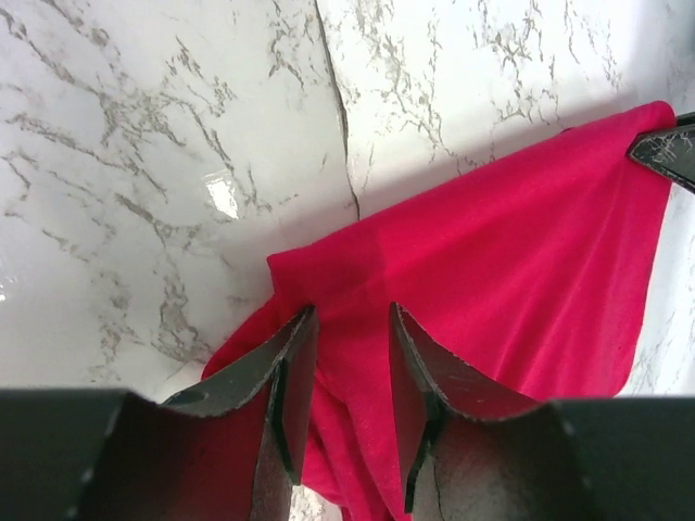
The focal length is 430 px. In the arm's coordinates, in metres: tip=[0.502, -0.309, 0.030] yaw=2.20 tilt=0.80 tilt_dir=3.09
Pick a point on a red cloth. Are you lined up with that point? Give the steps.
Red cloth: pixel (519, 261)
Where the gripper would land if lowered vertically: (338, 308)
Offset right in the picture ≈ 0.096 m
Offset up in the picture ≈ 0.003 m
Picture right, in the arm's axes = (cos(yaw), sin(yaw)) = (cos(2.20), sin(2.20)) = (-0.589, 0.808)
Picture up, in the arm's axes = (-sin(yaw), cos(yaw)) = (-0.808, -0.589)
Move = offset right · picture right + offset up · picture up = 0.096 · (-0.589, 0.808) + 0.003 · (-0.808, -0.589) = (-0.059, 0.076) m
New position = tip + move = (0.502, -0.309) + (-0.059, 0.076) = (0.443, -0.233) m
Distance to move = √((-0.059)² + 0.076²) = 0.096 m
Lined up (within 0.02 m)? 0.096 ≥ 0.02, so no
